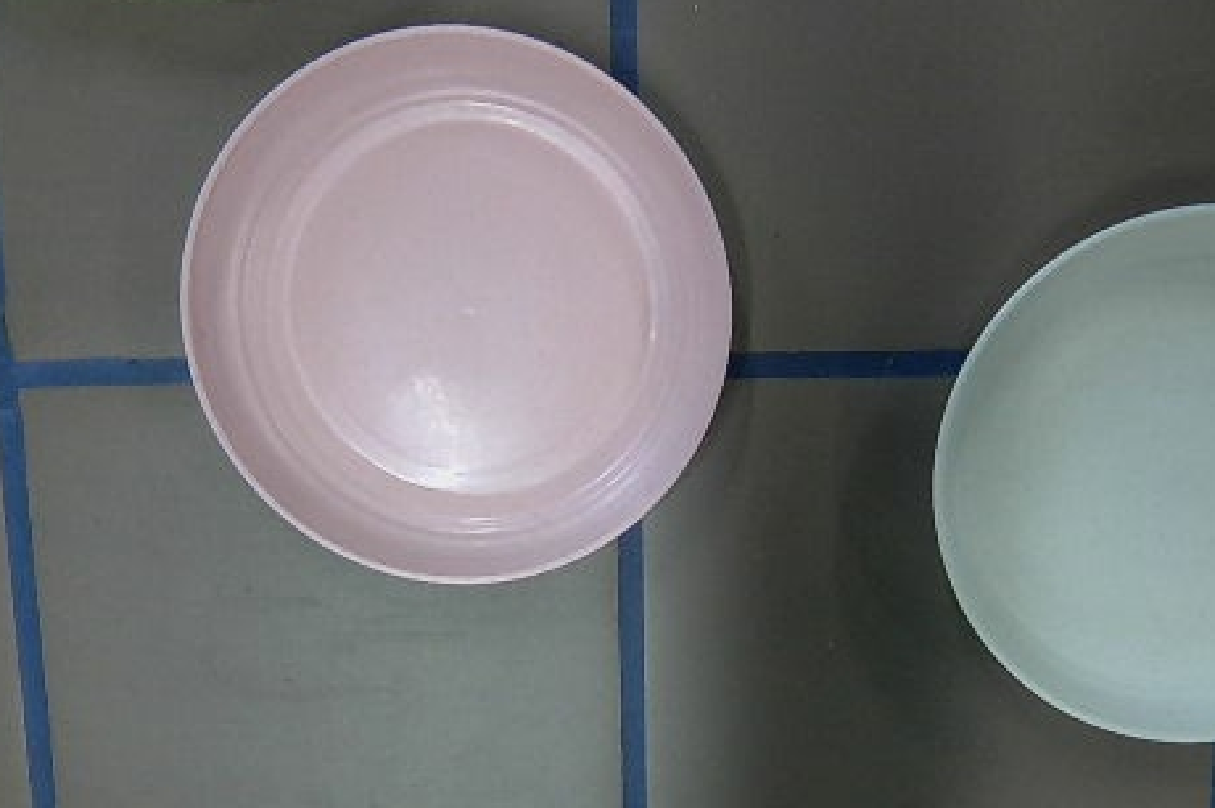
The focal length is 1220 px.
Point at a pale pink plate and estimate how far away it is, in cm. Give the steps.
Position in the image: (455, 268)
Edges: (455, 27), (455, 579)
Apparent size = 579 − 27 = 552 px
Actual size ≈ 20.1 cm
Distance from the camera = focal length × actual size ÷ apparent size = 1220 × 20.1 ÷ 552 = 44.4 cm
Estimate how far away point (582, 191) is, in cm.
46.0
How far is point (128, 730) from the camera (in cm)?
50.0
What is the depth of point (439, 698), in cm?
49.8
